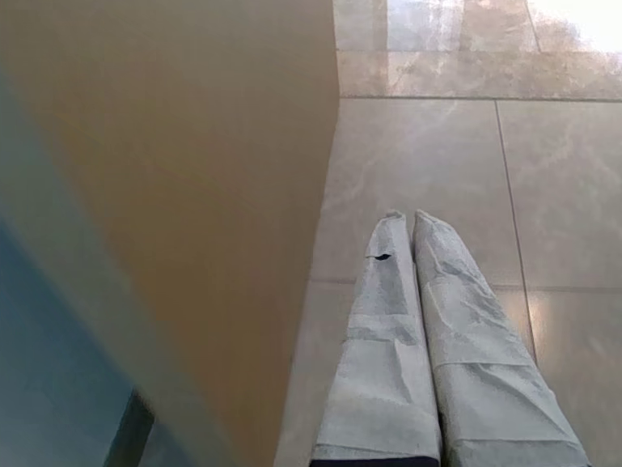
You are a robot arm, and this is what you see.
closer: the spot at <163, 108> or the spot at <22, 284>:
spot at <163, 108>
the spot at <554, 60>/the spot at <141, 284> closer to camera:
spot at <141, 284>
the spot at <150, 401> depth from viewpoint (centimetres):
50.2
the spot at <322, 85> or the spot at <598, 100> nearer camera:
spot at <322, 85>
